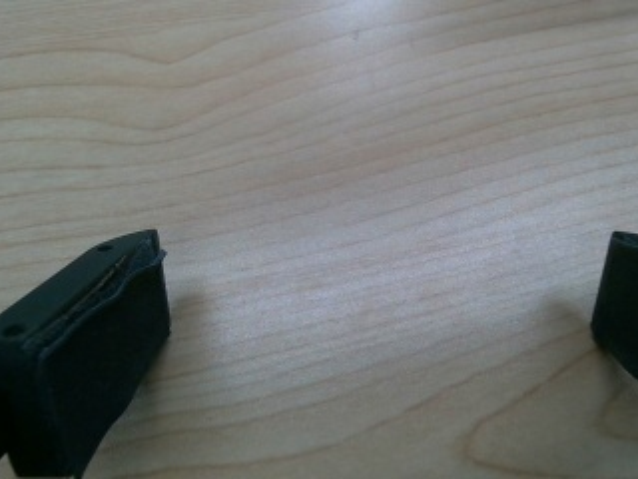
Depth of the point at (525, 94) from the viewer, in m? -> 0.123 meters
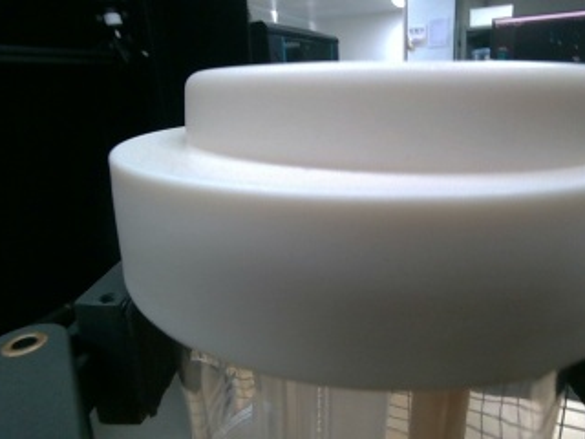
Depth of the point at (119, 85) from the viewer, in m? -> 1.315 meters
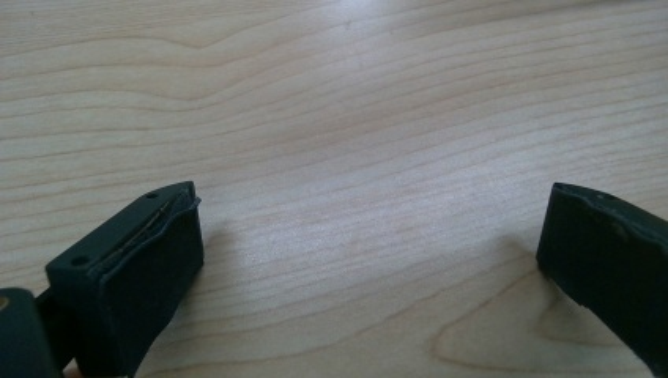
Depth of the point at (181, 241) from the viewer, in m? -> 0.076 meters
